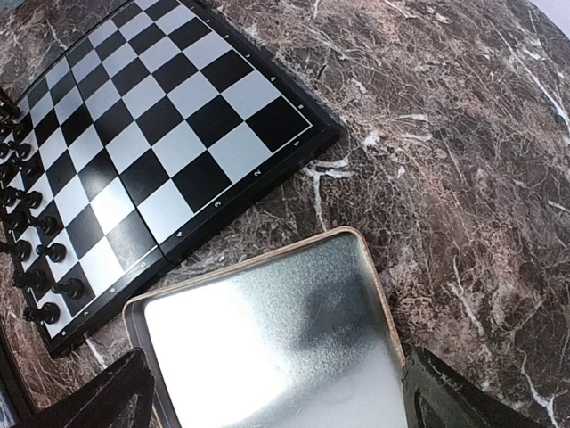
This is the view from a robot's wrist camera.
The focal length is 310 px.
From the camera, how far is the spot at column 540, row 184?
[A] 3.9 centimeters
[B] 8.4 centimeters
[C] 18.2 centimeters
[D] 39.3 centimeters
[C]
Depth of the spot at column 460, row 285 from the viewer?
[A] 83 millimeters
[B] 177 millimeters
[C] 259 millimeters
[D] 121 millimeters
[B]
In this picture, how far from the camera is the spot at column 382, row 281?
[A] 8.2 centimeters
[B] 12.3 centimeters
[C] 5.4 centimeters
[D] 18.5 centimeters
[D]
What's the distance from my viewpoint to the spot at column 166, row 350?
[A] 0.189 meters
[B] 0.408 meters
[A]
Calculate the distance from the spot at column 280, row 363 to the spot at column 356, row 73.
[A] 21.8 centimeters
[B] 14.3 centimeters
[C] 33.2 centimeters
[A]
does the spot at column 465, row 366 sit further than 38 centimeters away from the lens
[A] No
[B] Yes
[A]
